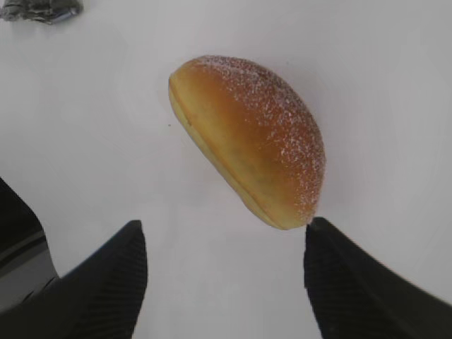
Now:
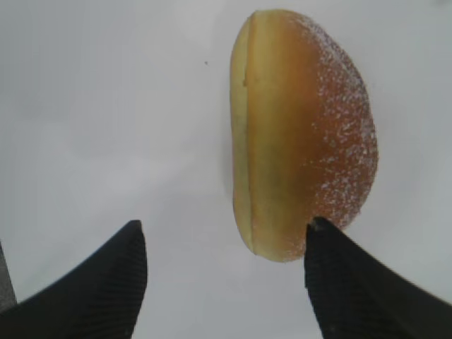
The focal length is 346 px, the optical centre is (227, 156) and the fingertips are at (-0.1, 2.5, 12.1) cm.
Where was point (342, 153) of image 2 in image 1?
[278, 124]
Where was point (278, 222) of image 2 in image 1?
[276, 197]
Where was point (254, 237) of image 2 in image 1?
[271, 217]
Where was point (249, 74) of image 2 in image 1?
[188, 115]
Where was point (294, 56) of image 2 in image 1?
[206, 87]
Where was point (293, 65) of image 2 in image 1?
[209, 93]
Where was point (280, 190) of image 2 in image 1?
[259, 174]
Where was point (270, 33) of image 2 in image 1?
[184, 83]
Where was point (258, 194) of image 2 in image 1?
[250, 186]
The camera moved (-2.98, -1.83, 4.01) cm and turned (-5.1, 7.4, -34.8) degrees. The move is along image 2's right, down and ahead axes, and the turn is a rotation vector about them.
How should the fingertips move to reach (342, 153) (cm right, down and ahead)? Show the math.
Match in image 1: (278, 124)
Lens distortion: small
Without the rotation = (278, 124) rotated by (5.1, -7.4, 34.8) degrees = (254, 117)
Disparity in x = 254 − 342 = -88 px
Pixels from centre = 254 − 227 = 27 px
Depth = (focal length × move right − pixels from centre × move ahead) ÷ disparity = (346 × (-2.98) − 27 × 4.01) ÷ (-88) = (-1031.08 − 108.27) ÷ (-88) = -1139.35 ÷ (-88) = 12.9 cm
Right of the camera = (x − centre x) × depth ÷ focal length = (342 − 227) × 12.9 ÷ 346 = 4.3 cm
Down from the camera = (y − centre y) × depth ÷ focal length = (153 − 156) × 12.9 ÷ 346 = -0.1 cm
Offset = (right, down, depth) − fingertips = (4.3, -0.1, 12.9) − (-0.1, 2.5, 12.1) = (4.4, -2.6, 0.8) cm
If I closed now, would that point be between the fingertips? no
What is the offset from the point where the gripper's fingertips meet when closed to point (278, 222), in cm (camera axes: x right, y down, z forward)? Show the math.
Match in image 1: (276, 197)
Lens distortion: small
Without the rotation = (276, 197) rotated by (5.1, -7.4, 34.8) degrees = (211, 175)
Disparity in x = 211 − 278 = -67 px
Pixels from centre = 211 − 227 = -16 px
Depth = (focal length × move right − pixels from centre × move ahead) ÷ disparity = (346 × (-2.98) − (-16) × 4.01) ÷ (-67) = (-1031.08 − (-64.16)) ÷ (-67) = -966.92 ÷ (-67) = 14.4 cm
Right of the camera = (x − centre x) × depth ÷ focal length = (278 − 227) × 14.4 ÷ 346 = 2.1 cm
Down from the camera = (y − centre y) × depth ÷ focal length = (222 − 156) × 14.4 ÷ 346 = 2.7 cm
Offset = (right, down, depth) − fingertips = (2.1, 2.7, 14.4) − (-0.1, 2.5, 12.1) = (2.2, 0.2, 2.3) cm
If I closed now, would that point be between the fingertips? no
